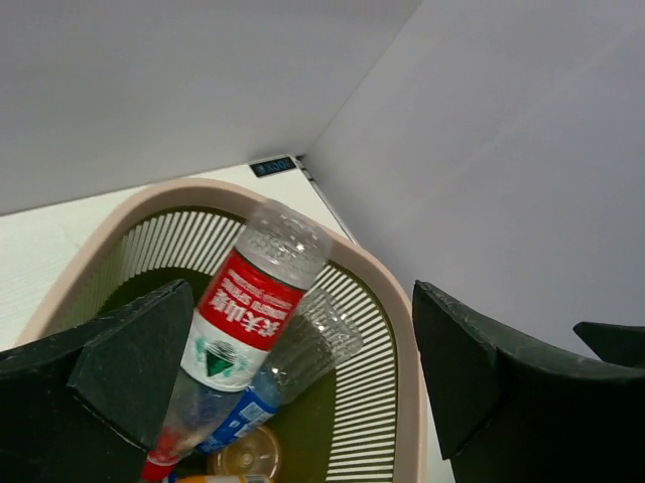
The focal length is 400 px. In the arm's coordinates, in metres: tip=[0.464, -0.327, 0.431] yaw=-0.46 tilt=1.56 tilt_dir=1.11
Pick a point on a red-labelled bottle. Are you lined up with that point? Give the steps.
Red-labelled bottle: at (248, 314)
Going straight down, the gripper lands at: (193, 393)
Offset right in the picture ≈ 0.011 m
Offset up in the picture ≈ 0.034 m
Picture right, in the arm's axes = (cos(yaw), sin(yaw)) = (cos(-0.46), sin(-0.46)) = (0.896, -0.444)
Picture up, in the arm's axes = (-sin(yaw), cos(yaw)) = (0.444, 0.896)
Move = offset right × picture right + offset up × picture up = 0.011 × (0.896, -0.444) + 0.034 × (0.444, 0.896) = (0.025, 0.026) m
Target = tip + move = (0.464, -0.327) + (0.025, 0.026) = (0.489, -0.301) m
Distance to move = √(0.025² + 0.026²) = 0.036 m
Lined up (within 0.02 m)? 0.036 ≥ 0.02, so no
